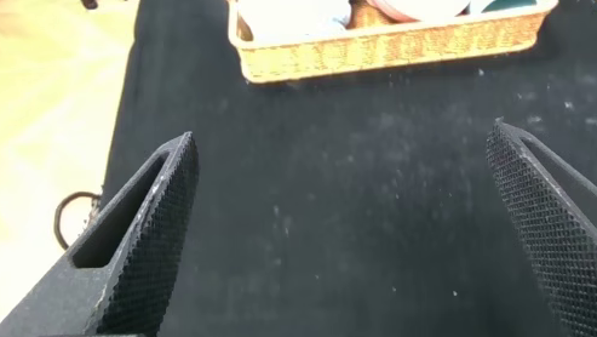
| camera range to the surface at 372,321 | 373 mm |
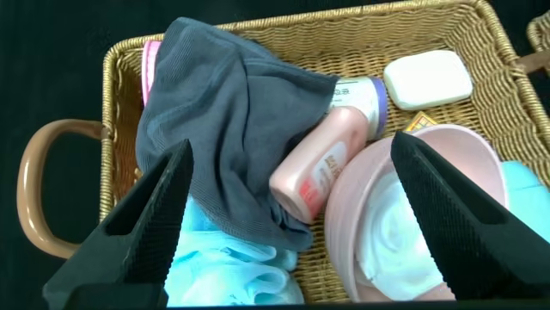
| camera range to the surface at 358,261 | 199 mm |
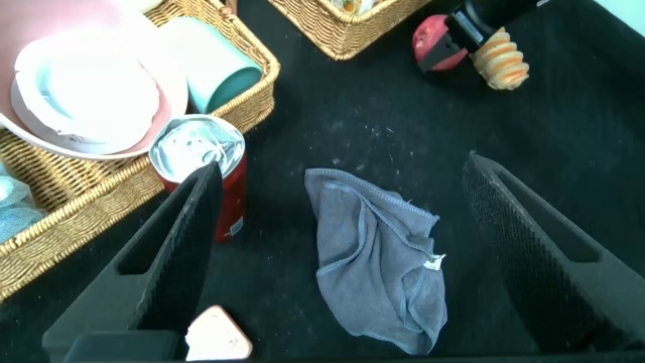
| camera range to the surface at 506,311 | 355 mm |
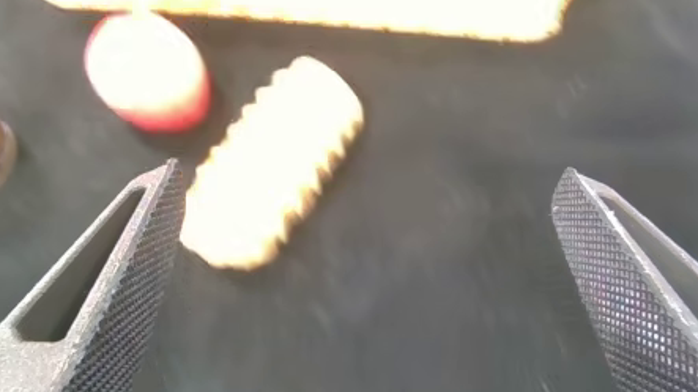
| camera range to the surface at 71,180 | 334 mm |
